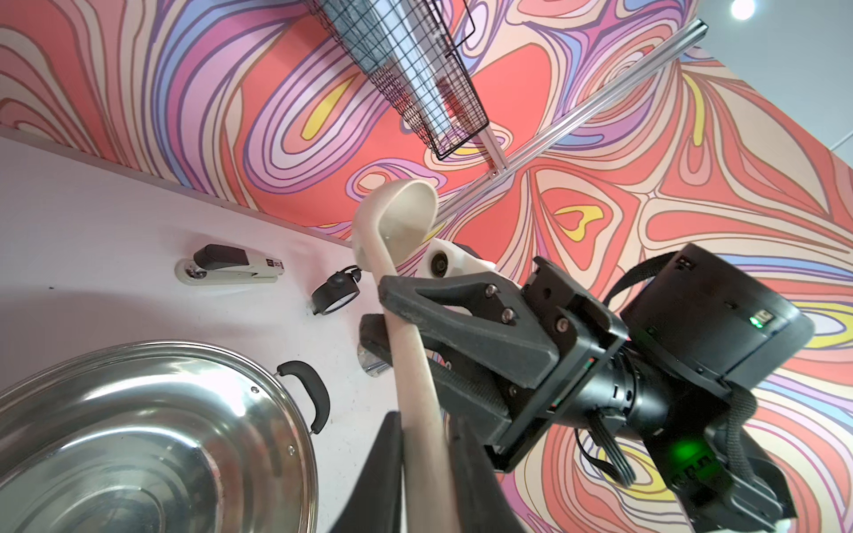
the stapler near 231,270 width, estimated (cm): 5.8
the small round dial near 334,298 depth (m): 0.561
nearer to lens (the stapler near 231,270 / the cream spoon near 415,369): cream spoon
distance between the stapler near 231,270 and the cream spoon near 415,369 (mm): 436
